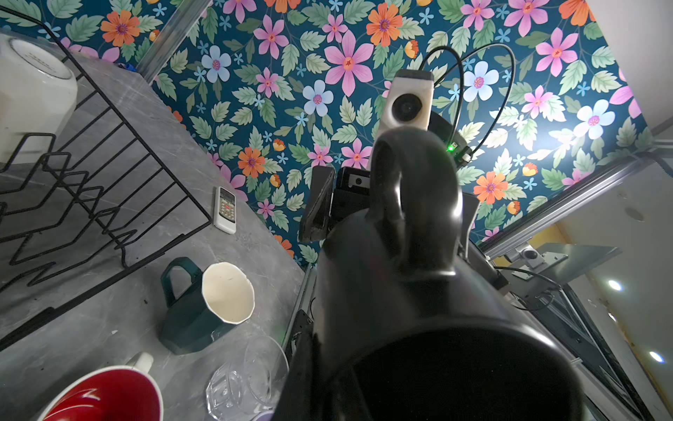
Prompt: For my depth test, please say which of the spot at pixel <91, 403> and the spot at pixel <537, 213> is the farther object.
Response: The spot at pixel <537, 213>

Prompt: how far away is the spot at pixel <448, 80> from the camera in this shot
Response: 61.3 centimetres

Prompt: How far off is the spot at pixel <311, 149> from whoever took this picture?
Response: 70.6 centimetres

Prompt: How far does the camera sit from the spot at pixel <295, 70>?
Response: 65.0 centimetres

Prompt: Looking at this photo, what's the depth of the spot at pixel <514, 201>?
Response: 67.3 centimetres

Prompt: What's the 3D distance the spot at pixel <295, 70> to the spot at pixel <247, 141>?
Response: 23.5 centimetres

